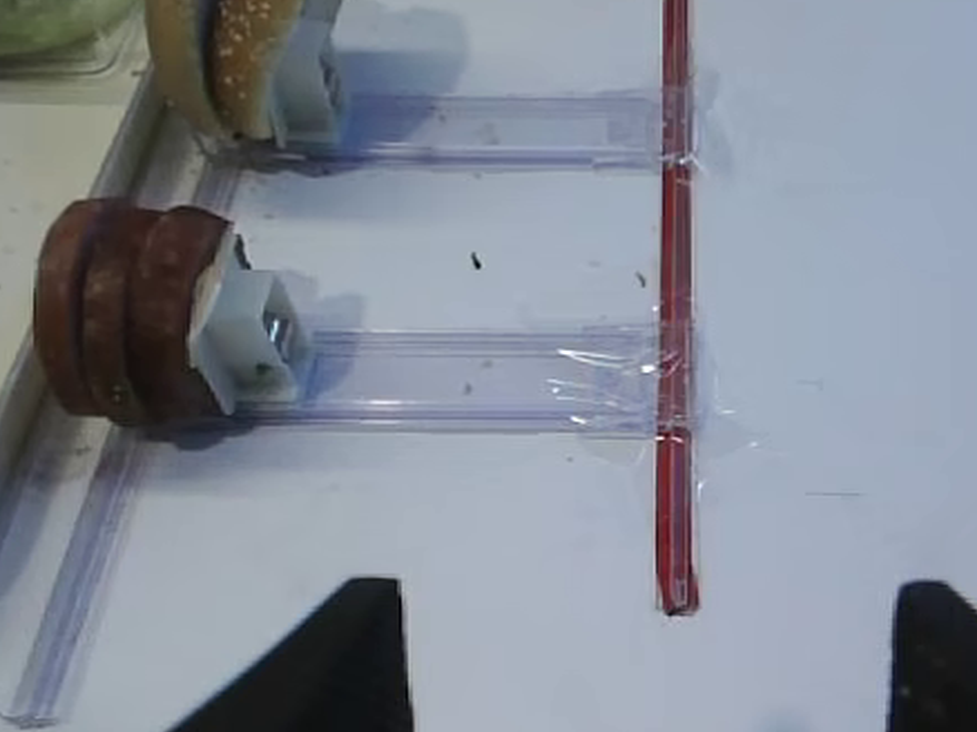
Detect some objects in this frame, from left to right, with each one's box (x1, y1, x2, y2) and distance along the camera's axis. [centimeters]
brown burger patty: [31, 199, 123, 415], 29.1 cm
brown burger patty: [83, 208, 161, 426], 29.8 cm
brown burger patty: [127, 208, 230, 422], 30.5 cm
clear plastic rail: [203, 89, 689, 172], 41.4 cm

